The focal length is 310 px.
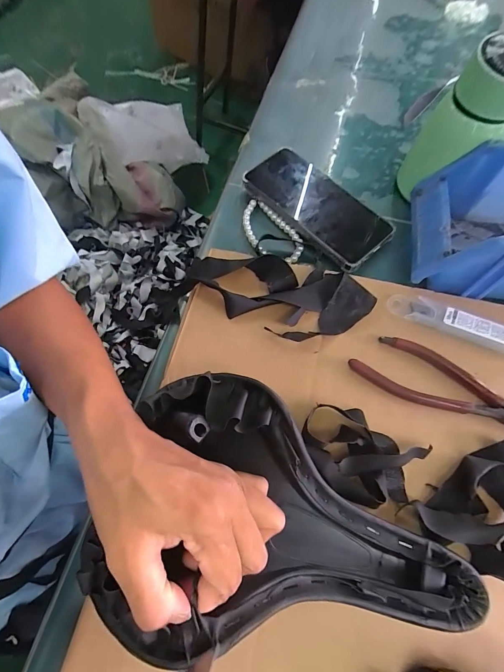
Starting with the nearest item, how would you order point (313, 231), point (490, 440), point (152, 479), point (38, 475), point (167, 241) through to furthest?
point (152, 479) < point (38, 475) < point (490, 440) < point (313, 231) < point (167, 241)

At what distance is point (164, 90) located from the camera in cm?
214.4

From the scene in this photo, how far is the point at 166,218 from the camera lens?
4.220ft

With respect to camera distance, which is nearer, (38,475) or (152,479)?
(152,479)

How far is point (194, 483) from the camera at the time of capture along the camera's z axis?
0.147 metres

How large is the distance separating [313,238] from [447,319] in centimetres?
15.2

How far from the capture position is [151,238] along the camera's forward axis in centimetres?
124.0

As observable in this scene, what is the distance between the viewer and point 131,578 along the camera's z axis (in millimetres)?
123

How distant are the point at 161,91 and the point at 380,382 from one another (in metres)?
2.479

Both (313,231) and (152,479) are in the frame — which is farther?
(313,231)

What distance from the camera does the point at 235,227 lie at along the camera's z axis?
37.6 cm

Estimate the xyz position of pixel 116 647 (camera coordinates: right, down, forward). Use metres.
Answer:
(-0.104, 0.240, 0.189)

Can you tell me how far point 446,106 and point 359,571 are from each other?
42.5 cm

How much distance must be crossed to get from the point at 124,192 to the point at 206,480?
124.3 centimetres

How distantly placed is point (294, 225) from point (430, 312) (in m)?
0.163

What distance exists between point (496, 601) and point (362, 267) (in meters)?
0.302

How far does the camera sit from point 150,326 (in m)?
1.070

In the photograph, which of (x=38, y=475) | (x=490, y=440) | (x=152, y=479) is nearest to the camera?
(x=152, y=479)

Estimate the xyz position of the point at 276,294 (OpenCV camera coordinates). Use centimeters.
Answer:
(2.0, -3.1, 30.0)

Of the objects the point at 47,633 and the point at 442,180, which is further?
the point at 442,180

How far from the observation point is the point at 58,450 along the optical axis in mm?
318

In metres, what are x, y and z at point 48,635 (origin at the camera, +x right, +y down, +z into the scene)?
(-0.158, 0.232, 0.189)

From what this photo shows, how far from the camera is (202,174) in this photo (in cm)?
160.8
